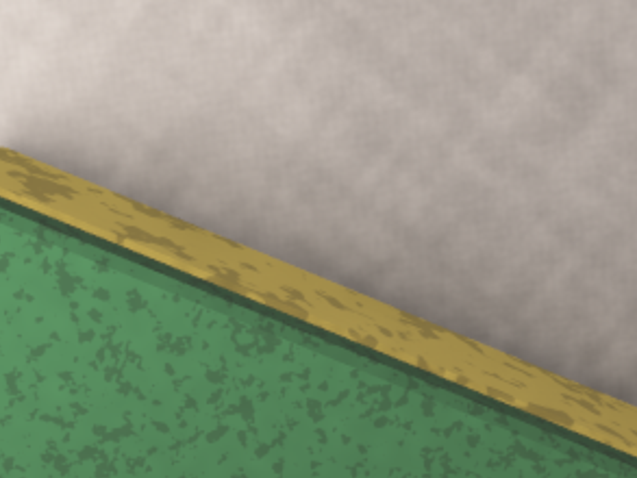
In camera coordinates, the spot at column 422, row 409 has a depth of 0.10 m.
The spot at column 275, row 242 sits 0.13 m from the camera.
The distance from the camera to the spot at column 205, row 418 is 0.10 m.
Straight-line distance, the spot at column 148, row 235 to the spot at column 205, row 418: 0.02 m.
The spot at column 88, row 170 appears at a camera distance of 0.12 m.
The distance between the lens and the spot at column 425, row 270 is 0.13 m.
